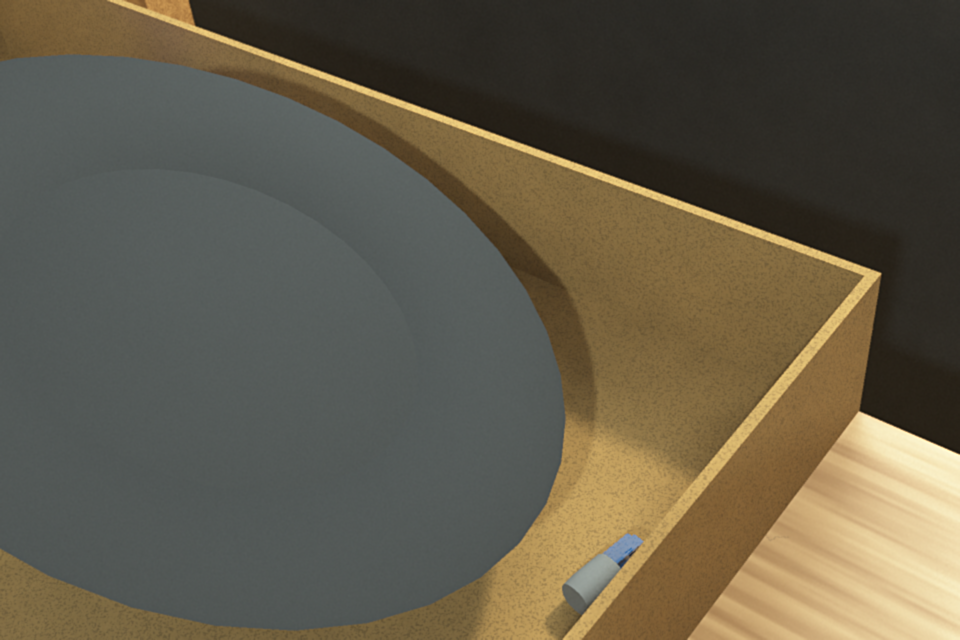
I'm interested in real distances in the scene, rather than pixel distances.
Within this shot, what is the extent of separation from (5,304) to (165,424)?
6.6cm

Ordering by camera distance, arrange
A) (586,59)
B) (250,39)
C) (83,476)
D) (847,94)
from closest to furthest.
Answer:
(83,476) < (847,94) < (586,59) < (250,39)

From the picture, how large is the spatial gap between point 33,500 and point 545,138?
2.451 ft

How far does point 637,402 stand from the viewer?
54.1cm

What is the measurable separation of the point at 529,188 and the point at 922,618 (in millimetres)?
248

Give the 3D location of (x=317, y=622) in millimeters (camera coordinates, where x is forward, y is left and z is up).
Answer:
(365, 47, -88)

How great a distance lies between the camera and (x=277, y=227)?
498 millimetres

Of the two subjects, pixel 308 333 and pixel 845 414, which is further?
pixel 845 414

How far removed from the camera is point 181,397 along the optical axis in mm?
416

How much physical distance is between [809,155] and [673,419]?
41.6 centimetres

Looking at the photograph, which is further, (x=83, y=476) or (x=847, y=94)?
(x=847, y=94)

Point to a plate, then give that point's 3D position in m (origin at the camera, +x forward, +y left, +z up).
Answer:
(251,356), at (0.443, 0.080, -0.013)

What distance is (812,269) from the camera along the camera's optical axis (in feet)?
1.62

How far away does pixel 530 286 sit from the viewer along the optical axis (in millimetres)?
605

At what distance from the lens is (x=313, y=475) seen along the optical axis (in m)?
0.42

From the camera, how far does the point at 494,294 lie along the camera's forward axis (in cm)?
51.4

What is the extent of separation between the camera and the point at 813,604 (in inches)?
18.12

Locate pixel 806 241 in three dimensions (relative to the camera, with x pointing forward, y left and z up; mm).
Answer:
(932, -242, 58)
